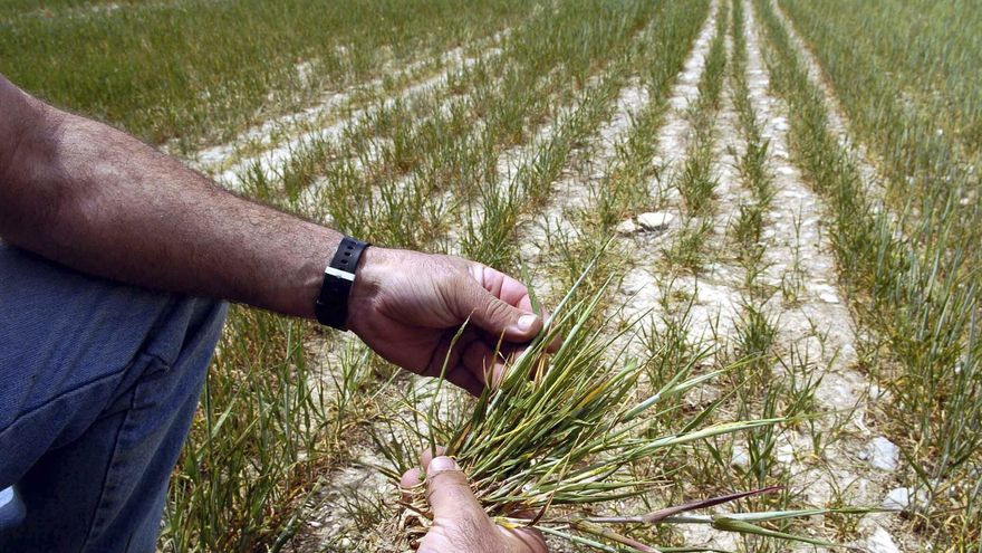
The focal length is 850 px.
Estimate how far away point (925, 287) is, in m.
0.781
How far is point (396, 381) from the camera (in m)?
0.753
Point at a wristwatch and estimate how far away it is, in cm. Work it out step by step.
Location: (338, 284)
Endpoints: (327, 325), (353, 238)
Apparent size = √((353 - 327)² + (325 - 238)²) = 91 px
True size ≈ 6.3 cm
Distance from the camera = focal length · true size / apparent size = 850 · 6.3 / 91 = 58.8 cm
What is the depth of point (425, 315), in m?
0.596
